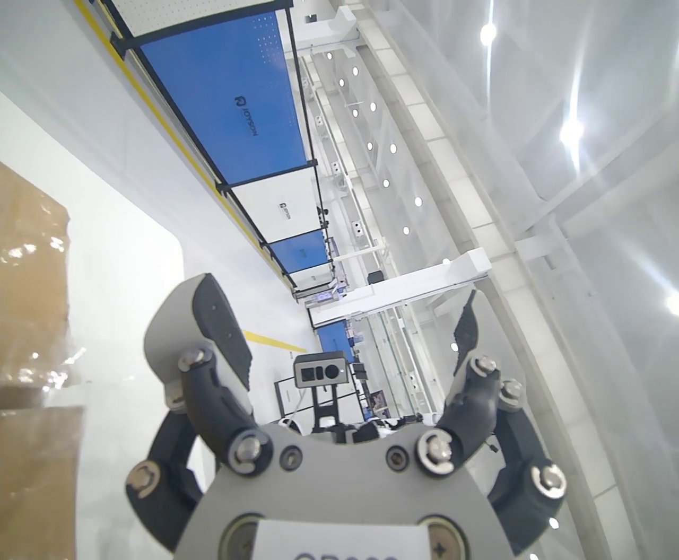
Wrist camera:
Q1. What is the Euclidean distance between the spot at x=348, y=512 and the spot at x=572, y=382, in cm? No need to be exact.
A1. about 585 cm

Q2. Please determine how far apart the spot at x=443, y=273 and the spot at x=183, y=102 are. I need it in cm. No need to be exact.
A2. about 489 cm

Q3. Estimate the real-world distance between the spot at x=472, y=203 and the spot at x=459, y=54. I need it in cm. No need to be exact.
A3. about 267 cm

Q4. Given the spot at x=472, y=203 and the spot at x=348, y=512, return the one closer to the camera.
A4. the spot at x=348, y=512

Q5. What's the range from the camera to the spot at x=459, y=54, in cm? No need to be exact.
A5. about 428 cm

